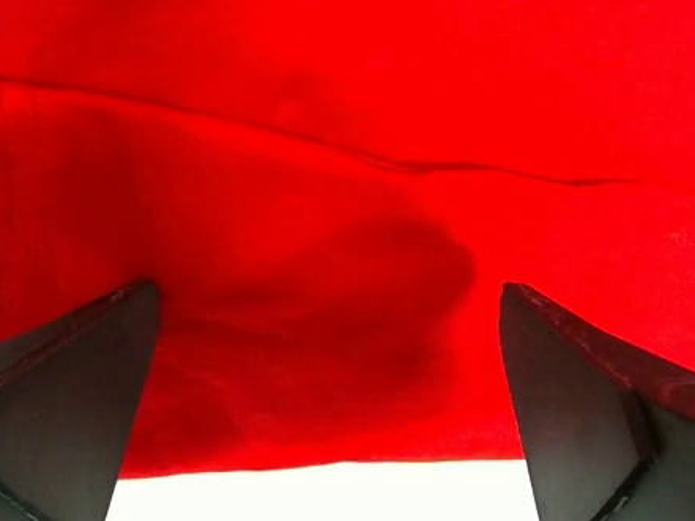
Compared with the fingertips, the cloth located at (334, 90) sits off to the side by 3 mm right.
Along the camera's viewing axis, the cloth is 139 mm out.
